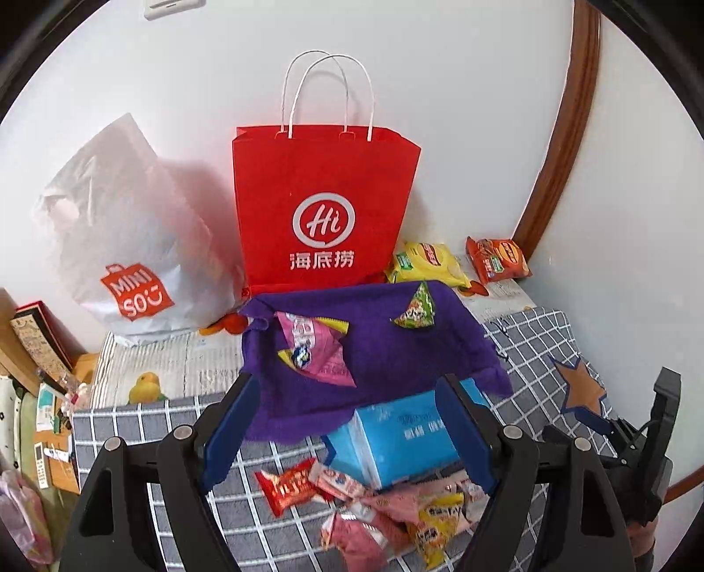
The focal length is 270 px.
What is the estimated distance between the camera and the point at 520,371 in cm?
37.5

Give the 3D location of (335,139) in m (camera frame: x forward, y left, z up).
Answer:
(0.266, 0.014, 0.189)

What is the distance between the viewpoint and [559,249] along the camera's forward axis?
53.3 centimetres

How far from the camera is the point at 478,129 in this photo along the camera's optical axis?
393mm

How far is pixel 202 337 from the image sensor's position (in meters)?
0.370

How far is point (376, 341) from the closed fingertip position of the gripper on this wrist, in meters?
0.272

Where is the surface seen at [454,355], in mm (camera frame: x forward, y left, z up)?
(387, -164, -75)

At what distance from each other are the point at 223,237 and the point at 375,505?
434 mm

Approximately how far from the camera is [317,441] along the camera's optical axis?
28.3 cm

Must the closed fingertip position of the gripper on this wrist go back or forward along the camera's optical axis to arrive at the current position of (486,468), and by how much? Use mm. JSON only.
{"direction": "back", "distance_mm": 69}

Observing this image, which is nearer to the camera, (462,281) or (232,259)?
(232,259)

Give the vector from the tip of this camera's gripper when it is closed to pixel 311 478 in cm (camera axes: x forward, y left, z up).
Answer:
(9.1, 3.4, -13.1)

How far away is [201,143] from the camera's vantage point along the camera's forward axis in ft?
0.972

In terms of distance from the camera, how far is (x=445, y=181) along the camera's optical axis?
1.545 ft

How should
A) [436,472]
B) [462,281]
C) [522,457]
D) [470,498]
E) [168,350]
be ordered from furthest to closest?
1. [462,281]
2. [168,350]
3. [436,472]
4. [470,498]
5. [522,457]

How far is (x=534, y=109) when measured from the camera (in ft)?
1.189

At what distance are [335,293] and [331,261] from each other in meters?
0.056

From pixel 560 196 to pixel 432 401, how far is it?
0.633 m

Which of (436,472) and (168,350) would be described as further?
(168,350)

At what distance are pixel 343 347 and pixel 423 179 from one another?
1.117 ft

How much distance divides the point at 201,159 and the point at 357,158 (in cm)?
23.1

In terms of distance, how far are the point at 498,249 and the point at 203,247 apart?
0.622 m

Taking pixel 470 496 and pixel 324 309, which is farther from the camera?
pixel 324 309

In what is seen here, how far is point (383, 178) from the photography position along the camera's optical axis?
31.6 centimetres

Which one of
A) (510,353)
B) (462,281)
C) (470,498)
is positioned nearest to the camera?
(470,498)

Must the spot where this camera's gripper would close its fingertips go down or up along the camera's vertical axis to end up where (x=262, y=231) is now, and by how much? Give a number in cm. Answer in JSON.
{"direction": "up", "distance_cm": 13.2}

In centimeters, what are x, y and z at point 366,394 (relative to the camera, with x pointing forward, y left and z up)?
(33.0, -2.5, -11.3)
